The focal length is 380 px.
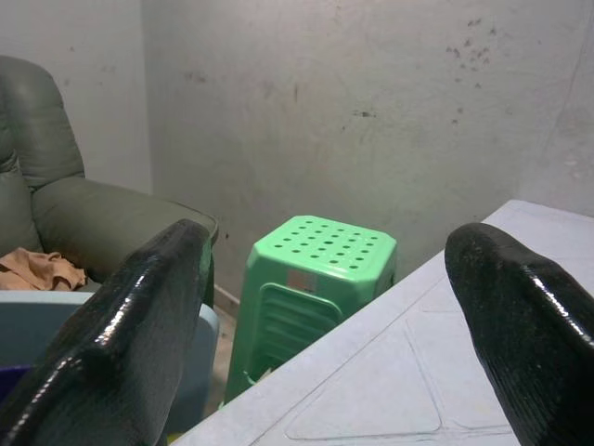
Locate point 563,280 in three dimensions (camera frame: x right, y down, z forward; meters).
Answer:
(0.049, 0.011, 0.067)

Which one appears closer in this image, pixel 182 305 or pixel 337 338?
pixel 182 305

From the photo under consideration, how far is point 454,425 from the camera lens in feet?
0.665

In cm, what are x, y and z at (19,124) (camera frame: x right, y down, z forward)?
(-73.8, -25.4, 101.1)

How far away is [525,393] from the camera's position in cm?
6.8

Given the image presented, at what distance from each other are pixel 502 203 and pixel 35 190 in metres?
1.184

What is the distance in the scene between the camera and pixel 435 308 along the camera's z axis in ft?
1.034

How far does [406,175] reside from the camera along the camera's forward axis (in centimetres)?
87.9

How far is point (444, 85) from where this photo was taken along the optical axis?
804 mm

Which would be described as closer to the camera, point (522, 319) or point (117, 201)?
point (522, 319)

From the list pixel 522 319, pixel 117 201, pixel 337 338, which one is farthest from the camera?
pixel 117 201

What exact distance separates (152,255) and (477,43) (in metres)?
0.876

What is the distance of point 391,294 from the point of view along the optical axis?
334mm

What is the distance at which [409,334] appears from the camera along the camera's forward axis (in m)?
0.278

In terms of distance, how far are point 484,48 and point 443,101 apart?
0.408ft

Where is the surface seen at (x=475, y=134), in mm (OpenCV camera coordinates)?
(388, -178, 790)

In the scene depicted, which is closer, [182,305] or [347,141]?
[182,305]

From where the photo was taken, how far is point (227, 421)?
0.632ft

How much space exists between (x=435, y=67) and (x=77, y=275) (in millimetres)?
909

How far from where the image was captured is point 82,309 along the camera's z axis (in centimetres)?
6.2

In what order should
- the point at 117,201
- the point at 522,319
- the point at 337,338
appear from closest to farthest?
the point at 522,319, the point at 337,338, the point at 117,201

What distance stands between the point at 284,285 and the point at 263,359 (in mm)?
196

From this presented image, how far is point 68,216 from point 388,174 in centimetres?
80.7
